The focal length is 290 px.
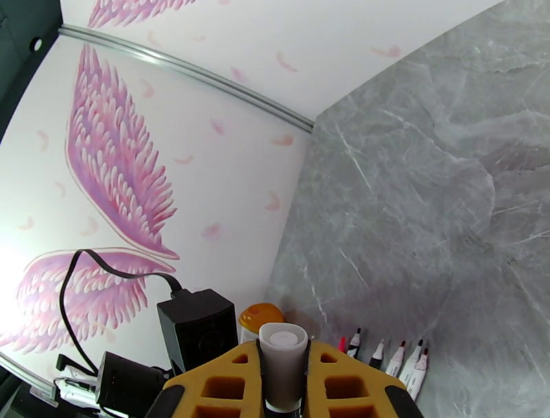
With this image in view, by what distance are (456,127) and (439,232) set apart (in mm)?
154

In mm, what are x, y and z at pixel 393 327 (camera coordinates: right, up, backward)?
(141, -149, -331)

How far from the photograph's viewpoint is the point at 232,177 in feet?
2.59

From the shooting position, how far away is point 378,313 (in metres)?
0.37

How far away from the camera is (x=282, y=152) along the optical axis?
85.6cm

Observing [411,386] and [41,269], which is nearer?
[411,386]

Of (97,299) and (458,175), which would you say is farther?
(97,299)

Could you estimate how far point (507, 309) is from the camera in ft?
0.66

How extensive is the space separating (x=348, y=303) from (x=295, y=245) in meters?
0.26

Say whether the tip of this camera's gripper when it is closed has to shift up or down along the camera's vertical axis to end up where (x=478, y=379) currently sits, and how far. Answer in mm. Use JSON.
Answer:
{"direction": "down", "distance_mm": 117}

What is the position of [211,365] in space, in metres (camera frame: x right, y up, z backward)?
(-0.020, -0.043, -0.071)

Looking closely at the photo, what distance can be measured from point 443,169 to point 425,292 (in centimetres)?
16.5

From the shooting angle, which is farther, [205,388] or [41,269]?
[41,269]

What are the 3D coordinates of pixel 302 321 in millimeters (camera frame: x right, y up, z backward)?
(37, -210, -526)

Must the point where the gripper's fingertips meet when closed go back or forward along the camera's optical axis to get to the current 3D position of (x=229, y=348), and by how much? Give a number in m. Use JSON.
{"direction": "forward", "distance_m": 0.077}

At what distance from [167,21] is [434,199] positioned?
712 millimetres

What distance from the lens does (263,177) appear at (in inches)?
32.46

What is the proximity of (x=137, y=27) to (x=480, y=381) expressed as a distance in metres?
0.98

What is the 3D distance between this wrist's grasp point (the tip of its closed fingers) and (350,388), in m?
0.03

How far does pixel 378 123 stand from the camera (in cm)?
53.1

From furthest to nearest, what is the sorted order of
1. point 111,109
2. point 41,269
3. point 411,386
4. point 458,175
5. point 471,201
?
1. point 111,109
2. point 41,269
3. point 458,175
4. point 471,201
5. point 411,386

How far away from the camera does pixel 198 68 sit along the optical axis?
2.428ft

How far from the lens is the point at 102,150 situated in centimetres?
65.4

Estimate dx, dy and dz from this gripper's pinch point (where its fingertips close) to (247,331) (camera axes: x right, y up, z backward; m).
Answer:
(-0.073, -0.186, -0.444)

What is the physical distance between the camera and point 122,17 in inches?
21.75

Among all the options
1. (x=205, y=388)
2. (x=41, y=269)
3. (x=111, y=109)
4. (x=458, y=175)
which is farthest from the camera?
(x=111, y=109)

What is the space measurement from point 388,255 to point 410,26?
1.402 feet
